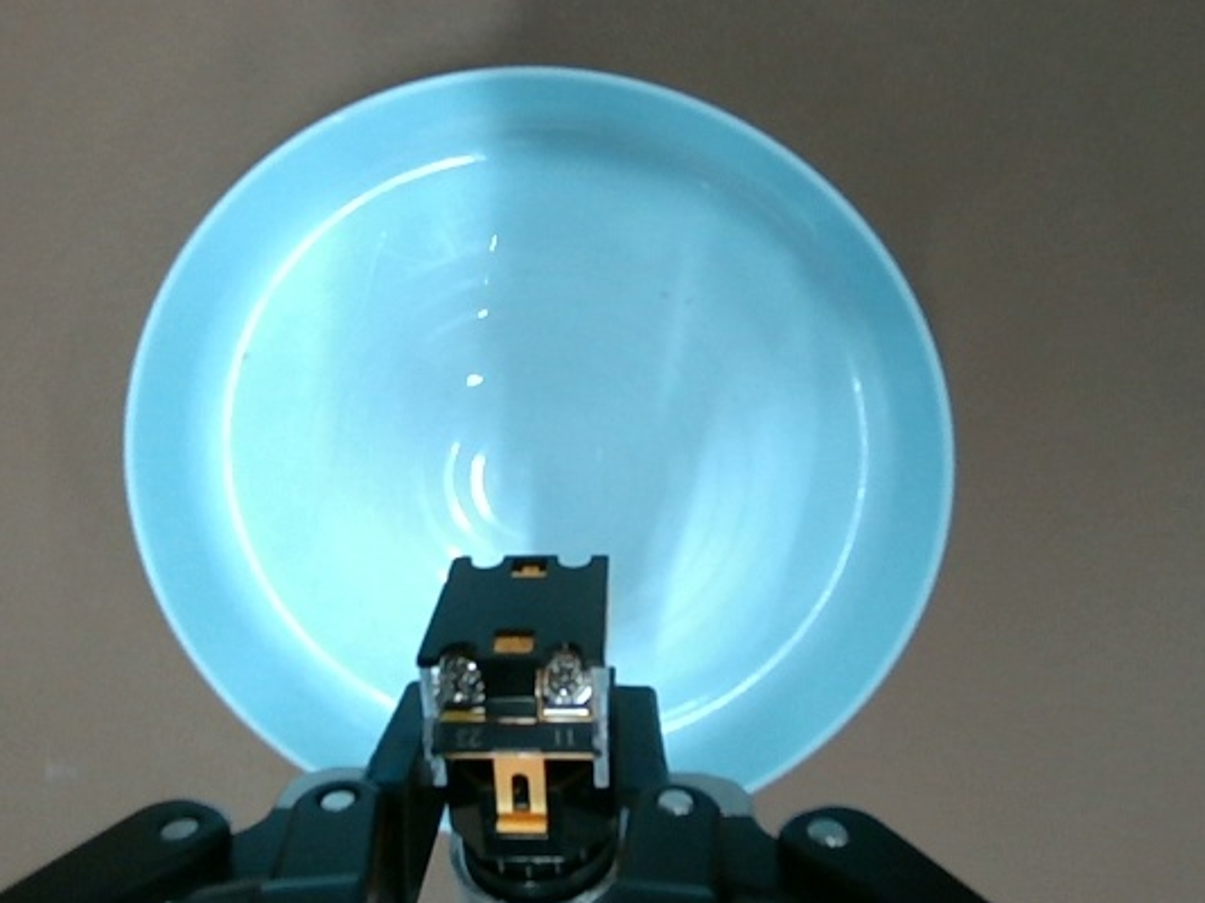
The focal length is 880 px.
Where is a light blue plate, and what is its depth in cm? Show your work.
Position in the image: (522, 310)
Edges: (130, 404), (950, 441)
Size in pixels = √((950 − 130)² + (441 − 404)²) = 821 px
True size ≈ 17.9 cm
Distance = focal length × true size / size in pixels = 880 × 17.9 / 821 = 19.2 cm
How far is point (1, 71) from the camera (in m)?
0.187
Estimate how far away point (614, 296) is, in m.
0.193
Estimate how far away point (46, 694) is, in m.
0.236
